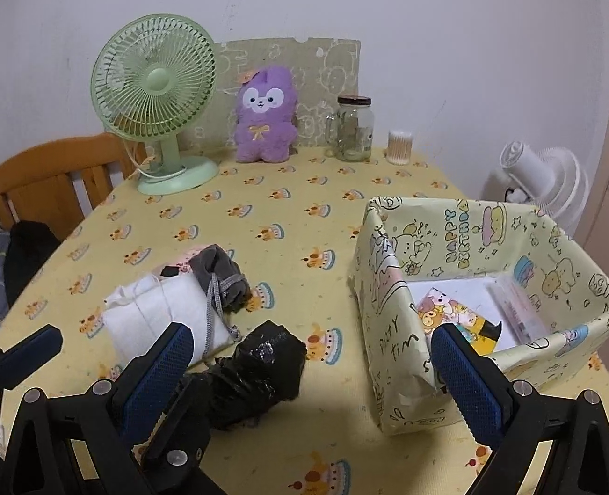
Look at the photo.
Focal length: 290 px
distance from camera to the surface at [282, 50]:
560 millimetres.
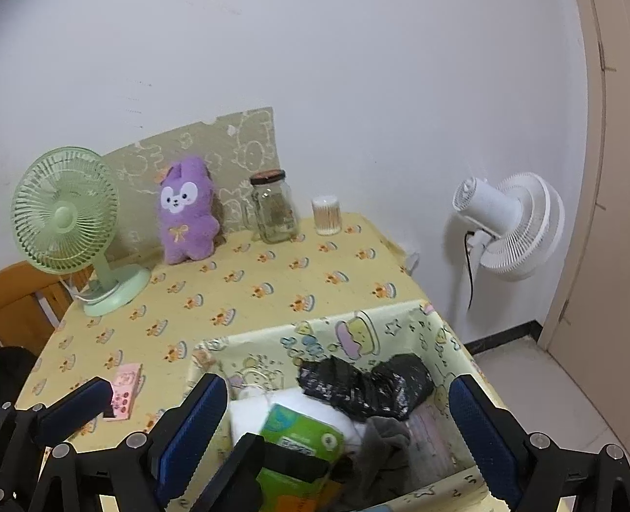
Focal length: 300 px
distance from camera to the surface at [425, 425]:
204 millimetres.
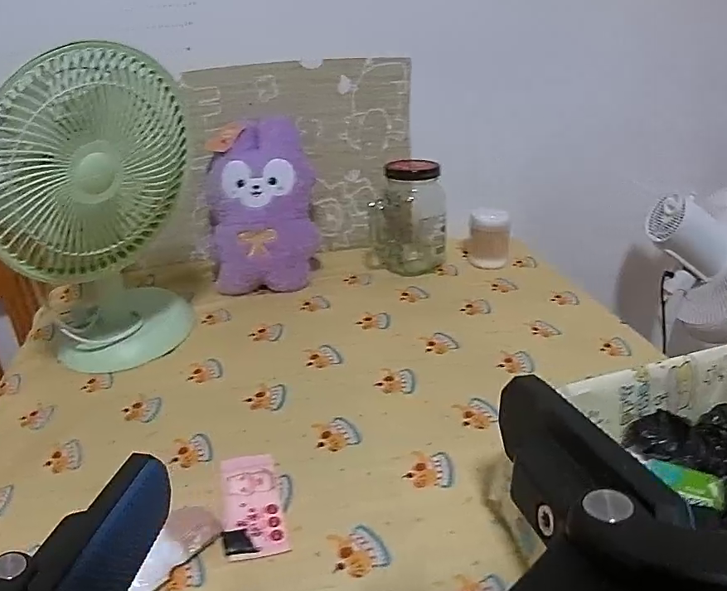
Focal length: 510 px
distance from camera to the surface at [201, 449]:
384 millimetres.
